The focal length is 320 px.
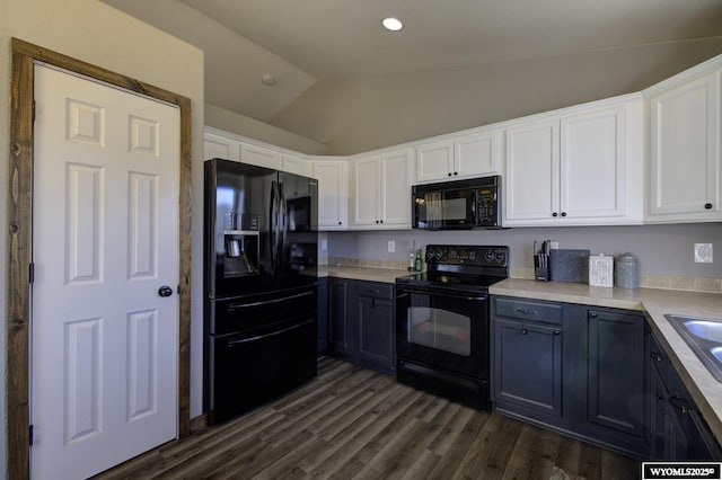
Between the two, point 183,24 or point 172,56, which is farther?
point 183,24

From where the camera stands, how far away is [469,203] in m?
2.72

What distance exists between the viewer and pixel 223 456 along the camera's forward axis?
6.26 feet

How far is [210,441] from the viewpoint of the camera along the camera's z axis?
2.06 metres

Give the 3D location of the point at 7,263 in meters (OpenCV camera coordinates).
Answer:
(-1.64, 0.11, 1.48)

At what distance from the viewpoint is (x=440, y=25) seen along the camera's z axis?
93.0 inches

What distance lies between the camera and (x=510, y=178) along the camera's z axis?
2578 millimetres

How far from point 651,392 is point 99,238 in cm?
309

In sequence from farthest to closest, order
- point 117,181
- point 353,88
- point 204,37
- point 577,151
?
point 353,88 → point 204,37 → point 577,151 → point 117,181

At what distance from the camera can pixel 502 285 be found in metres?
2.41

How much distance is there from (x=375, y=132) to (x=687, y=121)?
2714 mm

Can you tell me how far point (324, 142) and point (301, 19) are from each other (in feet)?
6.07

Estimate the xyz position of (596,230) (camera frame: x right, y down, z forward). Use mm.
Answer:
(1823, -74, 2482)

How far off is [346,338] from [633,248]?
2.52 m

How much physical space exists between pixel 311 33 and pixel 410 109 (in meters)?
1.30

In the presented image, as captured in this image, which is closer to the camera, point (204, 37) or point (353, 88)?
point (204, 37)

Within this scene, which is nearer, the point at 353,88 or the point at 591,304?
the point at 591,304

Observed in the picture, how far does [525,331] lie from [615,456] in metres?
0.82

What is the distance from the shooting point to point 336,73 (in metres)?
3.68

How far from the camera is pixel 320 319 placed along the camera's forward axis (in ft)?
11.1

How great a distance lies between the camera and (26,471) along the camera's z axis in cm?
154

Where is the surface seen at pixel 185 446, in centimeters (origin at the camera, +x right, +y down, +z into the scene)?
(-109, 129, 200)

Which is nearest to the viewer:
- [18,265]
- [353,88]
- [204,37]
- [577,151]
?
[18,265]
